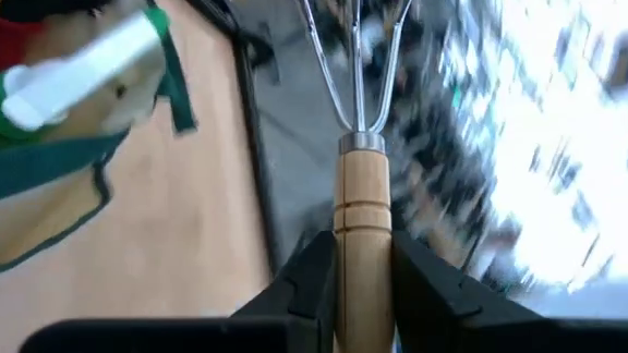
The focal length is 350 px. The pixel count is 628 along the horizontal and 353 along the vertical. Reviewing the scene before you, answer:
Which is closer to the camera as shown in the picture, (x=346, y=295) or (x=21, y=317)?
(x=346, y=295)

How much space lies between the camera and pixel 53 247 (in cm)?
26.0

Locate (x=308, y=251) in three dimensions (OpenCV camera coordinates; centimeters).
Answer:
(-0.1, 1.9, 9.0)

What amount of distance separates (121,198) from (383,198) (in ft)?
0.970

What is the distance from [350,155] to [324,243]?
0.029 metres

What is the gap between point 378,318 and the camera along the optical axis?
8.6cm

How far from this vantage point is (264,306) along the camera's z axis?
0.061 m

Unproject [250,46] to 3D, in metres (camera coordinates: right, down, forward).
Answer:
(-0.118, -0.242, 0.667)

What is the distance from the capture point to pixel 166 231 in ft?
1.169

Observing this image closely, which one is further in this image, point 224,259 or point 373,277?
point 224,259

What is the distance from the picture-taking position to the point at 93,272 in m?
0.278

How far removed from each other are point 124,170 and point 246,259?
0.611 feet

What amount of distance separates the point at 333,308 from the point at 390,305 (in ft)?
0.056

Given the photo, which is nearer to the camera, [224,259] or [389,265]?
[389,265]

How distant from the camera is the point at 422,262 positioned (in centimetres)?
8.0

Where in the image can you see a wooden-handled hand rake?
(362,150)

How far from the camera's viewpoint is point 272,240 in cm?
49.7

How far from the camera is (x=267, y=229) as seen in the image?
0.506 m
